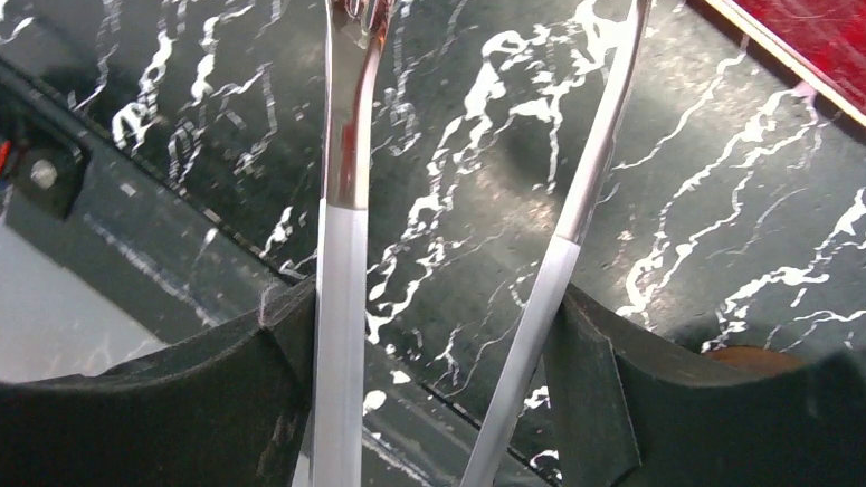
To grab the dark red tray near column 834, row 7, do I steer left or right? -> right
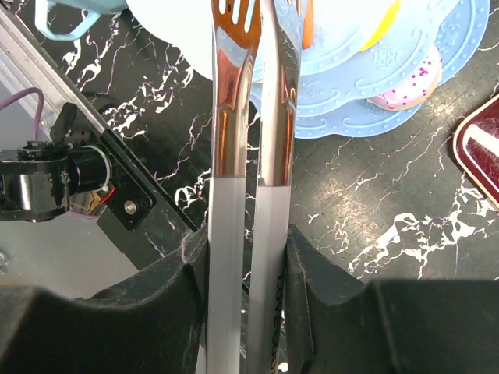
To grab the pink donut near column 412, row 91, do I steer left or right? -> right
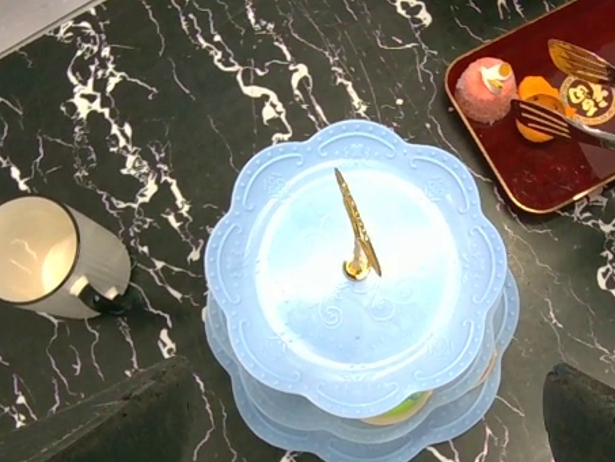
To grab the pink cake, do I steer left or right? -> right
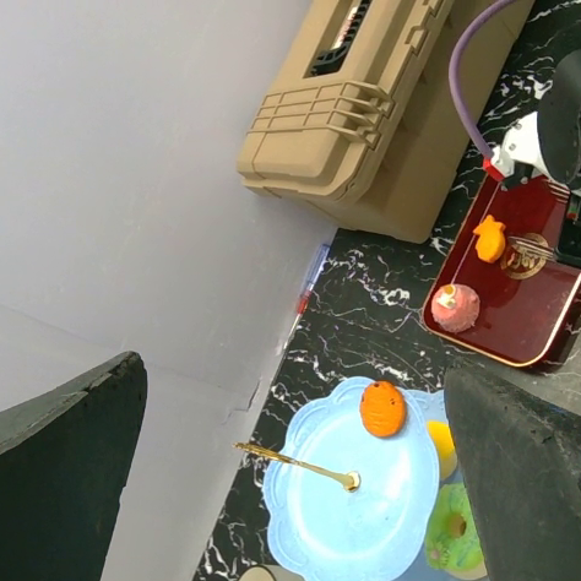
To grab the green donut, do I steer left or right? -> right
